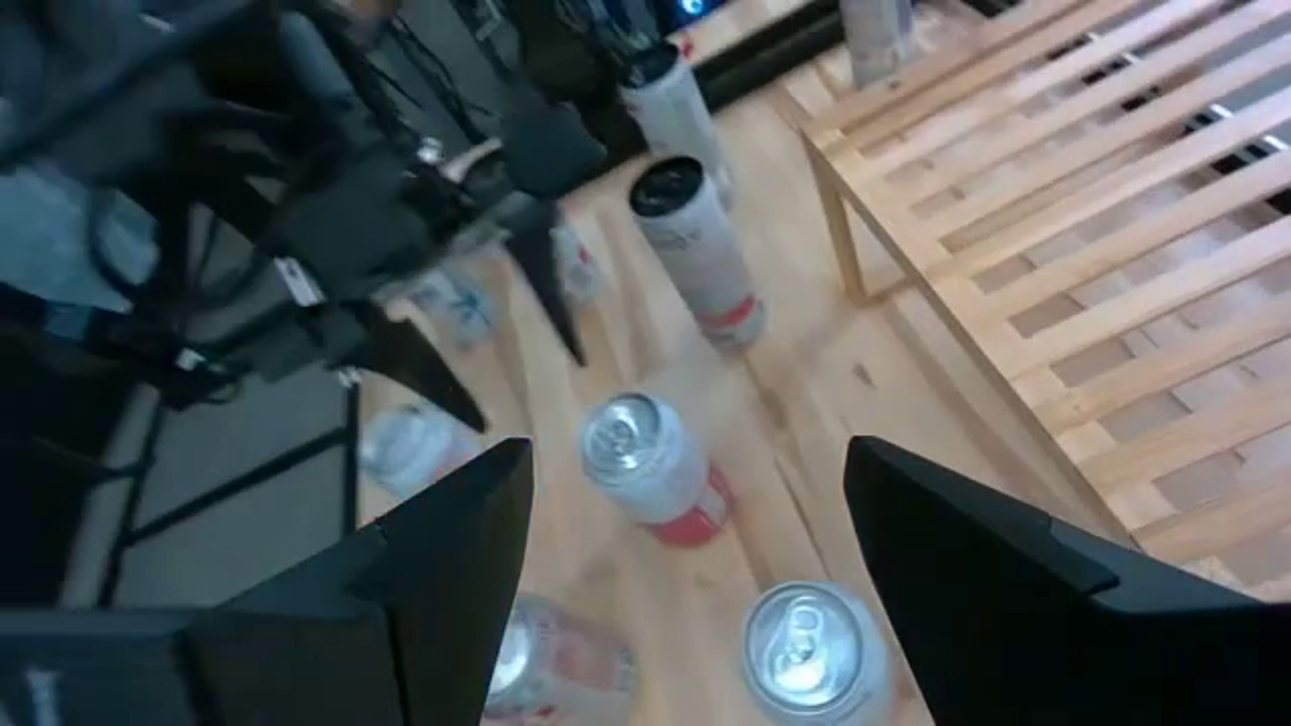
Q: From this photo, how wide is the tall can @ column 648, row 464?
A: About 5.8 centimetres
